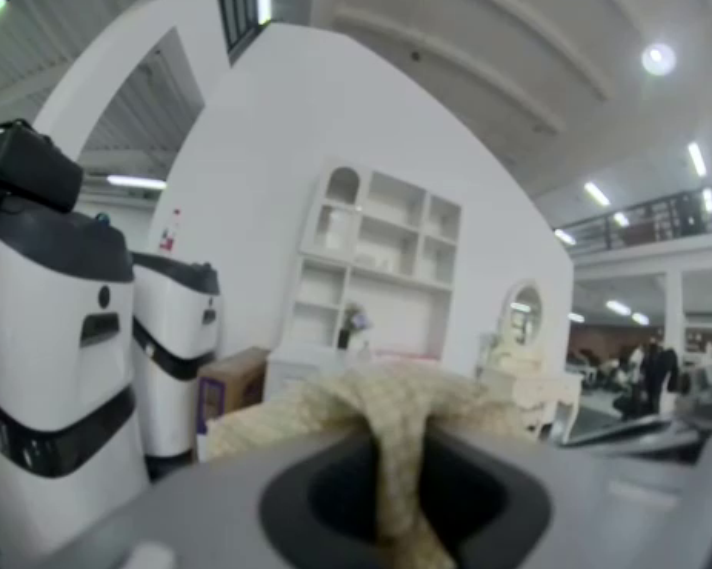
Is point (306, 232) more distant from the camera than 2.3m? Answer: No.
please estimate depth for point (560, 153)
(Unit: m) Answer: 3.73m.
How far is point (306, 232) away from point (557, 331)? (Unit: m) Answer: 2.58m.
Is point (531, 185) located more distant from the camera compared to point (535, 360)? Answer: Yes.
